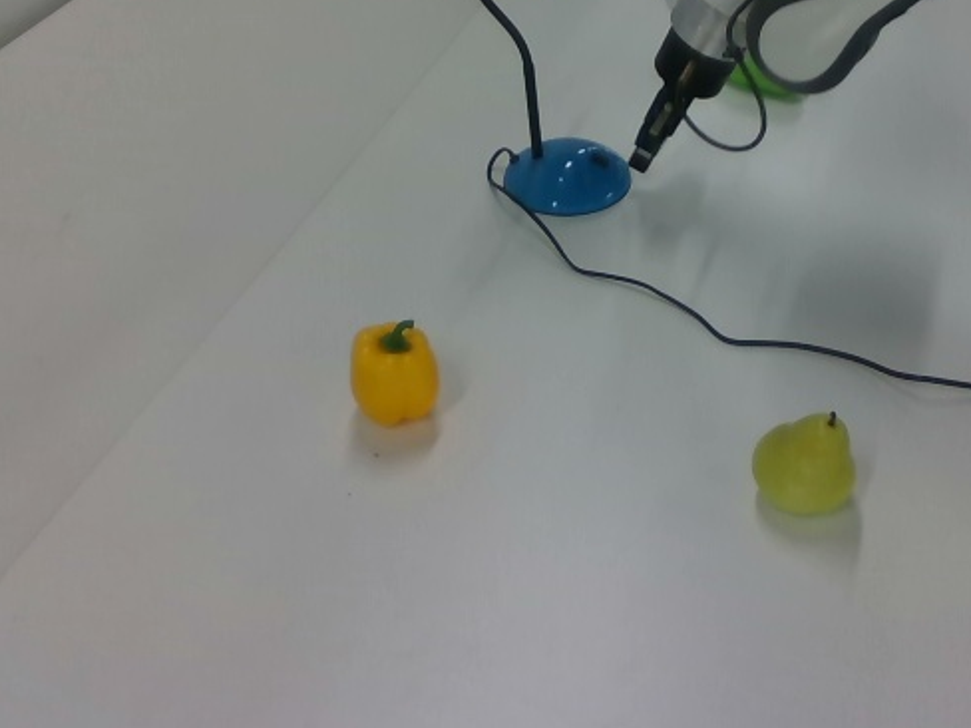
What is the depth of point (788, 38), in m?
1.00
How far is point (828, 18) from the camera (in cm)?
98.6
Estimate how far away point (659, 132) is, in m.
1.20
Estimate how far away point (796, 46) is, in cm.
100.1
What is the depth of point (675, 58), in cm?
117.3
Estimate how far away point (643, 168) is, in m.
1.29
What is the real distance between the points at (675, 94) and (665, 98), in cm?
1.2
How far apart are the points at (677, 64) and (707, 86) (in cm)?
3.7
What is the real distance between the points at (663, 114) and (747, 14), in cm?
13.8
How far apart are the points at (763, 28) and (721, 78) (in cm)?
16.4
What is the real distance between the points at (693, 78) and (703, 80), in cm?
1.0
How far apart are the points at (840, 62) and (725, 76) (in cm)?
19.4
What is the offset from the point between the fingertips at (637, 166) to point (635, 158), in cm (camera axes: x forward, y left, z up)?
-2.2, 0.4, 0.7
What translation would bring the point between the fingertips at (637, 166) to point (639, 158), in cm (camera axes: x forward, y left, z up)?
-2.4, 0.0, 0.7
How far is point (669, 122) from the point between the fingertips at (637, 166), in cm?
9.6
